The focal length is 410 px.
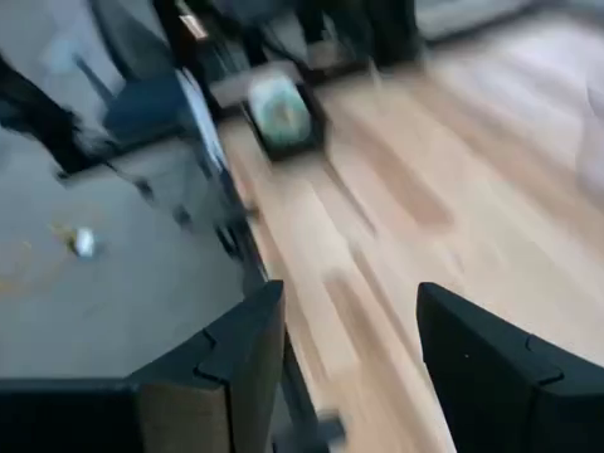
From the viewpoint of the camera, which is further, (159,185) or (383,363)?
(159,185)

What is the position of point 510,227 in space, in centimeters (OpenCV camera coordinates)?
(24.3, 0.1, 46.8)

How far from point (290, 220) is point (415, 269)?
18.5 cm

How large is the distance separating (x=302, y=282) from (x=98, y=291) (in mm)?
1686

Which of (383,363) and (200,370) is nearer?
(200,370)

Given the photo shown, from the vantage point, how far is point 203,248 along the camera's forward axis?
1935mm

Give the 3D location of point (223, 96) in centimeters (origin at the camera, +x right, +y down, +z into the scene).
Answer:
(-14.7, -24.3, 76.9)

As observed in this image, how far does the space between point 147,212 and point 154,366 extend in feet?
7.594

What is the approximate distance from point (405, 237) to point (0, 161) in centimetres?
349.3

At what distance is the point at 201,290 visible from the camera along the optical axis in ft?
5.735

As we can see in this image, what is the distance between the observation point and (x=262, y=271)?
0.496m

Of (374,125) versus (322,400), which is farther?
(374,125)

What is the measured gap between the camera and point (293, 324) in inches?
17.03

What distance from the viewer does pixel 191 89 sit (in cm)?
67.8

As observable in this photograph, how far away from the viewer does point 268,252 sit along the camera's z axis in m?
0.520

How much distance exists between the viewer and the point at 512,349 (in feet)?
0.220

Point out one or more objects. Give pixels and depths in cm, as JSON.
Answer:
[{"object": "donut", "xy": [278, 111], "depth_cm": 62.0}]

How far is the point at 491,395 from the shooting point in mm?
69
